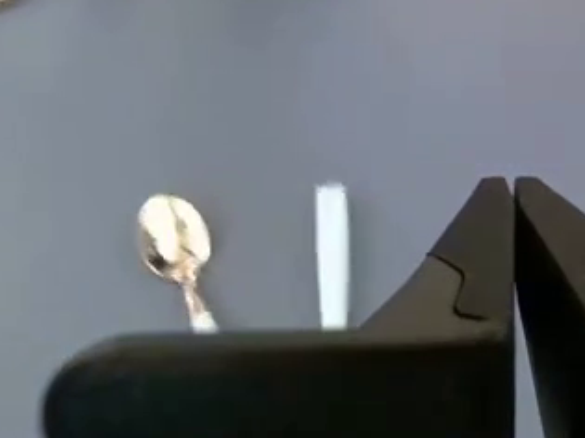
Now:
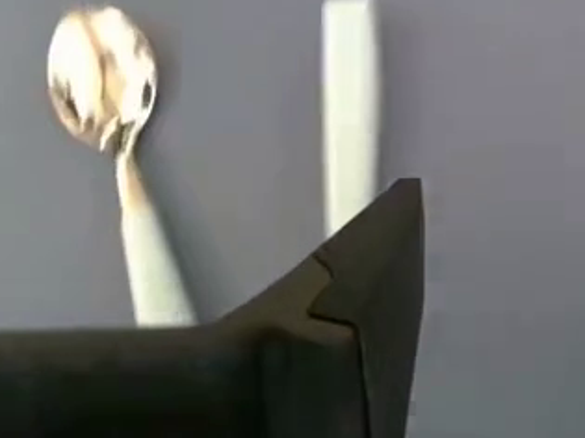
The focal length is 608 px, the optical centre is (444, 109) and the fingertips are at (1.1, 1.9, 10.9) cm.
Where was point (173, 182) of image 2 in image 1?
[222, 299]
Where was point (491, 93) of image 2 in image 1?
[413, 240]
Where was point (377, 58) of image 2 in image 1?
[348, 217]
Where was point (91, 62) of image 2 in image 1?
[172, 225]
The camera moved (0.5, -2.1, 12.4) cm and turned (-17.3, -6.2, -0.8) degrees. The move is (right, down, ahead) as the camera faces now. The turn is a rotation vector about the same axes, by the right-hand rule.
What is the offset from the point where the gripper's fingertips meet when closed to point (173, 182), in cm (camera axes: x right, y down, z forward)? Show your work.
Match in image 1: (222, 299)
Lens distortion: small
Corrected for the turn = (222, 299) rotated by (17.3, 6.2, 0.8) degrees = (301, 104)
Shift in x = 301 - 173 = 128 px
Pixels from centre = 301 - 444 = -143 px
Depth = (focal length × move right - pixels from centre × move ahead) / shift = (608 × 0.5 - (-143) × 12.4) / 128 = (304 - (-1773.2)) / 128 = 2077.2 / 128 = 16.2 cm
Right of the camera = (x - centre x) × depth / focal length = (173 - 444) × 16.2 / 608 = -7.2 cm
Down from the camera = (y - centre y) × depth / focal length = (182 - 109) × 16.2 / 608 = 1.9 cm
Offset = (right, down, depth) - fingertips = (-7.2, 1.9, 16.2) - (1.1, 1.9, 10.9) = (-8.3, 0.0, 5.3) cm
If I closed now, would that point be between the fingertips? no
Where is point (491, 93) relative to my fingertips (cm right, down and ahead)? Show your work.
Match in image 1: (413, 240)
Lens distortion: small
Corrected for the turn = (413, 240) rotated by (17.3, 6.2, 0.8) degrees = (479, 54)
Shift in y = 54 - 93 = -39 px
Pixels from centre = 54 - 109 = -55 px
Depth = (focal length × move down - pixels from centre × move ahead) / shift = (608 × (-2.1) - (-55) × 12.4) / (-39) = (-1276.8 - (-682)) / (-39) = -594.8 / (-39) = 15.3 cm
Right of the camera = (x - centre x) × depth / focal length = (491 - 444) × 15.3 / 608 = 1.2 cm
Down from the camera = (y - centre y) × depth / focal length = (93 - 109) × 15.3 / 608 = -0.4 cm
Offset = (right, down, depth) - fingertips = (1.2, -0.4, 15.3) - (1.1, 1.9, 10.9) = (0.1, -2.3, 4.4) cm
If I closed now, would that point be between the fingertips? no
